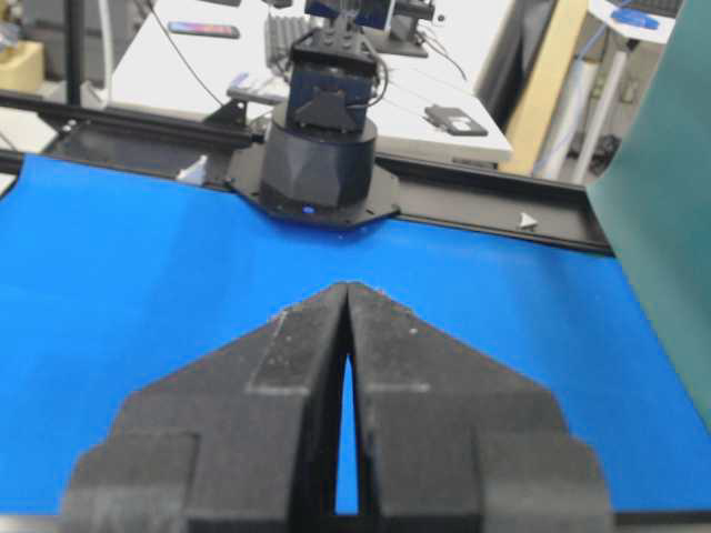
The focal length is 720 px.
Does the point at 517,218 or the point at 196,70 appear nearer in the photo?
the point at 517,218

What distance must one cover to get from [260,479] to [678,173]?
787 millimetres

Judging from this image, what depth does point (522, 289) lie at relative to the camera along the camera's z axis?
2.466 feet

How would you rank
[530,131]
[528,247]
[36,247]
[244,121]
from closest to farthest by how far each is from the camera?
[36,247], [528,247], [244,121], [530,131]

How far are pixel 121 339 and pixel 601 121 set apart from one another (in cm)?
225.4

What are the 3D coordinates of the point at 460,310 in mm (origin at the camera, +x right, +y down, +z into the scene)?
(106, 33, 700)

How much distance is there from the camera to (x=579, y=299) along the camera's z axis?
0.757m

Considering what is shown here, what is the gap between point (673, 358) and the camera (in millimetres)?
693

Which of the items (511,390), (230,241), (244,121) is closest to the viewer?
(511,390)

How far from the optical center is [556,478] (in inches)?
3.10

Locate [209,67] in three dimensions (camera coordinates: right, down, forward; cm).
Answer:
(-23.8, -35.2, 121.2)

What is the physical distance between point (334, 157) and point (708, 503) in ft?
1.544

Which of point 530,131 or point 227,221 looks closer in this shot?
point 227,221

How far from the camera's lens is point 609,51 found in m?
2.683

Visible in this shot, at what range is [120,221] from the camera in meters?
0.711

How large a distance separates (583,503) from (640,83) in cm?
321.3

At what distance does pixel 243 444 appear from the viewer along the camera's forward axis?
0.258ft

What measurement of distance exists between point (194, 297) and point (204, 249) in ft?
0.264

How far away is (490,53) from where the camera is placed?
2679 mm

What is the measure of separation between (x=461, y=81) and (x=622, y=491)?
113.0cm

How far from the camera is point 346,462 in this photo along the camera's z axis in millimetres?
517

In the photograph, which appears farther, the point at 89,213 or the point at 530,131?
the point at 530,131

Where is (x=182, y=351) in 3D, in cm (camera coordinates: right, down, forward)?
(-13.4, 6.0, 57.4)
